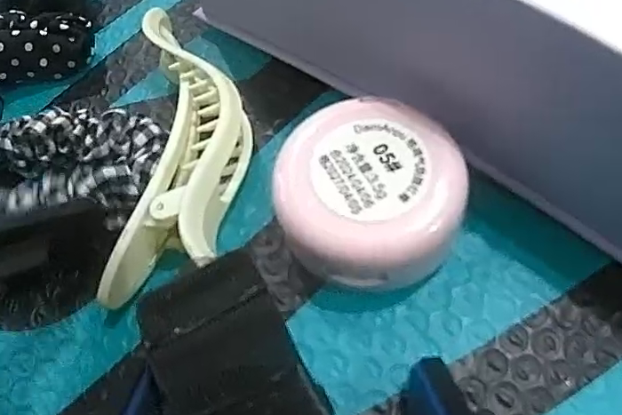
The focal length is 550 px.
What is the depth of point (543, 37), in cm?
10.1
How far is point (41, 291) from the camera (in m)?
0.152
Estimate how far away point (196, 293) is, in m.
0.105
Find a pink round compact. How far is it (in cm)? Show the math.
Pixel: (369, 178)
Edges: (281, 151), (454, 235)
Size in pixels = sqrt((454 - 281)^2 + (235 - 151)^2) = 192 px
Physical size: about 4.8 cm
Depth = focal length * physical size / size in pixels = 550 * 4.8 / 192 = 13.8 cm
